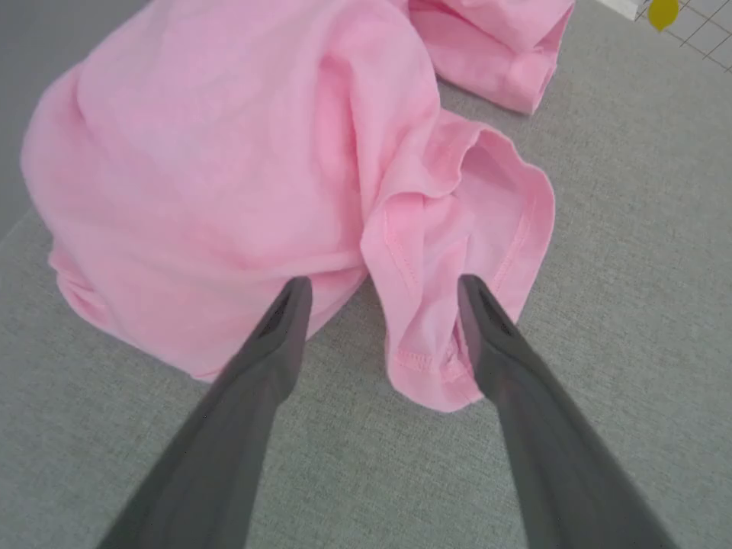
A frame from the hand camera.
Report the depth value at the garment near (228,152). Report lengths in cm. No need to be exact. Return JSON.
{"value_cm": 14}

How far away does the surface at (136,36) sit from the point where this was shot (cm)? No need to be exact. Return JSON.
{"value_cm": 14}

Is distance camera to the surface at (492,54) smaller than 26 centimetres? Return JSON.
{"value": true}

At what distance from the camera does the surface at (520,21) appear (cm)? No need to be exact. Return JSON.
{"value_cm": 17}

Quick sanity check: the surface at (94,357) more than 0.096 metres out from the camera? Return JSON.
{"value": true}

